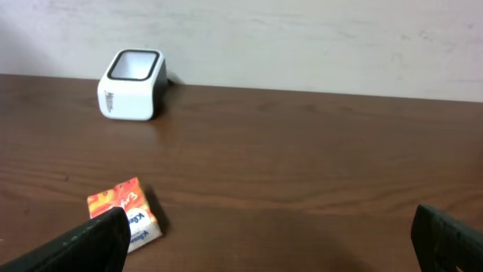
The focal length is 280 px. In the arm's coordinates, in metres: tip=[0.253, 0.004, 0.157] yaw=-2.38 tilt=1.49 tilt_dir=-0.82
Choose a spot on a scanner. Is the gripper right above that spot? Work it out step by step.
Scanner: at (131, 84)
Spot straight below the gripper: below the picture
Error right in the picture ≈ -0.211 m
Error up in the picture ≈ 0.355 m
Picture right, in the arm's axes = (cos(yaw), sin(yaw)) = (cos(-2.38), sin(-2.38)) = (-0.724, -0.690)
Picture up, in the arm's axes = (-sin(yaw), cos(yaw)) = (0.690, -0.724)
Move = error right × picture right + error up × picture up = -0.211 × (-0.724, -0.690) + 0.355 × (0.690, -0.724) = (0.398, -0.111) m
Target = tip + move = (0.253, 0.004) + (0.398, -0.111) = (0.651, -0.107) m
Length of the move = √(0.398² + (-0.111)²) = 0.413 m
Lined up (within 0.02 m)? 0.413 ≥ 0.02, so no
